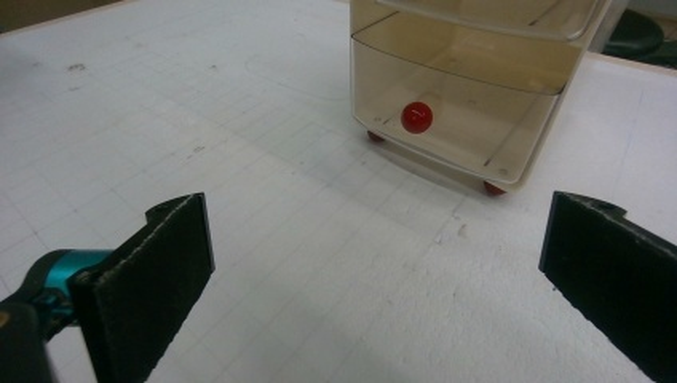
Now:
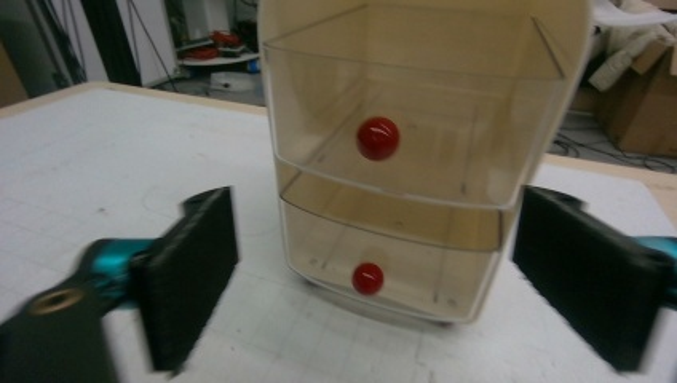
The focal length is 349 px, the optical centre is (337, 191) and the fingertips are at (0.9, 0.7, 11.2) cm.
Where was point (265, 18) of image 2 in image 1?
out of view
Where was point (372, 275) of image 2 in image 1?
[421, 113]
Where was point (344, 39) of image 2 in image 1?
out of view
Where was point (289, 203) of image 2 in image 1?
[359, 42]
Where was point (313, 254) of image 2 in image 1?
[379, 114]
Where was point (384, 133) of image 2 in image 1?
out of view
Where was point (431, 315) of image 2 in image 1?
[477, 173]
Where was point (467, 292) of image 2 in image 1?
[520, 163]
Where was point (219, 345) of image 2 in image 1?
[283, 168]
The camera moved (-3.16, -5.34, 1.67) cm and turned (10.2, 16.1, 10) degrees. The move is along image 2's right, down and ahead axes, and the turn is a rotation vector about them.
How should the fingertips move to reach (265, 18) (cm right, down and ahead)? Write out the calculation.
Same point in image 1: out of view, so can't triangulate
Estimated depth ≈ 15.1 cm
Right of the camera = (x - centre x) * depth / focal length = (265 - 337) * 15.1 / 349 = -3.1 cm
Down from the camera = (y - centre y) * depth / focal length = (18 - 191) * 15.1 / 349 = -7.5 cm
Offset = (right, down, depth) - fingertips = (-3.1, -7.5, 15.1) - (0.9, 0.7, 11.2) = (-4.0, -8.2, 3.9) cm
Would the fingertips close on that exact spot? no
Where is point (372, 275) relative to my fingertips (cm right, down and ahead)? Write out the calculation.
Same point in image 1: (421, 113)
Lens distortion: small
Without the rotation = (421, 113) rotated by (-10.2, -16.1, -10) degrees = (312, 173)
Shift in y = 173 - 275 = -102 px
Pixels from centre = 173 - 191 = -18 px
Depth = (focal length * move down - pixels from centre * move ahead) / shift = (349 * (-5.34) - (-18) * 1.67) / (-102) = (-1863.66 - (-30.06)) / (-102) = -1833.6 / (-102) = 18.0 cm
Right of the camera = (x - centre x) * depth / focal length = (372 - 337) * 18.0 / 349 = 1.8 cm
Down from the camera = (y - centre y) * depth / focal length = (275 - 191) * 18.0 / 349 = 4.3 cm
Offset = (right, down, depth) - fingertips = (1.8, 4.3, 18.0) - (0.9, 0.7, 11.2) = (0.9, 3.6, 6.8) cm
Would the fingertips close on that exact spot? no
